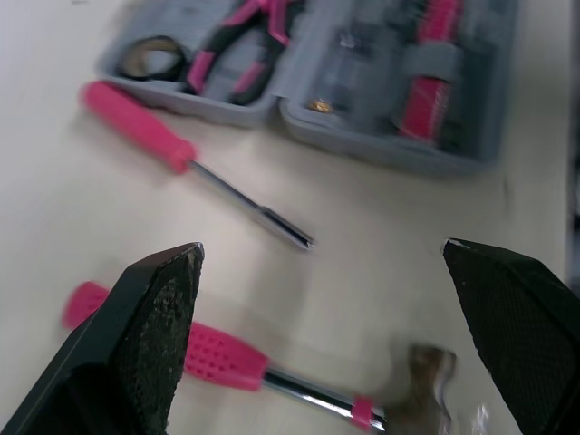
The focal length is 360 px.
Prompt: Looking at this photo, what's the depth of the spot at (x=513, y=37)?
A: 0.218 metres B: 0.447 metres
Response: A

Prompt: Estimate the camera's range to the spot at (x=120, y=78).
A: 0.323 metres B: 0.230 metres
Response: B

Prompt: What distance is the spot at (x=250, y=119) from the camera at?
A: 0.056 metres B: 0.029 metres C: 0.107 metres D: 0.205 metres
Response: D

